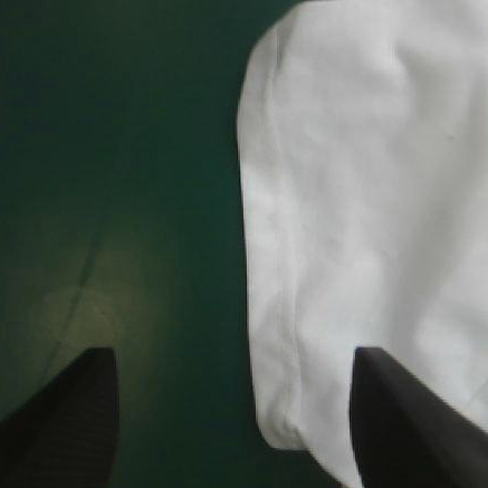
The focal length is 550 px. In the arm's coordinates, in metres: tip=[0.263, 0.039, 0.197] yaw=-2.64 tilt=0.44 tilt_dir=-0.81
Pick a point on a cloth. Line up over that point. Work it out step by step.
Cloth: at (418, 133)
Spot straight below the gripper: (271, 329)
Gap right in the image ~ 0.065 m
Gap up in the image ~ 0.082 m
Image right, in the arm's axes = (cos(yaw), sin(yaw)) = (cos(-2.64), sin(-2.64)) = (-0.877, -0.481)
Image up, in the arm's axes = (-sin(yaw), cos(yaw)) = (0.481, -0.877)
Move = gap right * image right + gap up * image up = 0.065 * (-0.877, -0.481) + 0.082 * (0.481, -0.877) = (-0.018, -0.103) m
Goal = tip + move = (0.263, 0.039) + (-0.018, -0.103) = (0.245, -0.064) m
Length of the move = sqrt((-0.018)**2 + (-0.103)**2) = 0.105 m
Lined up before the move (within 0.02 m)? 0.105 >= 0.02, so no
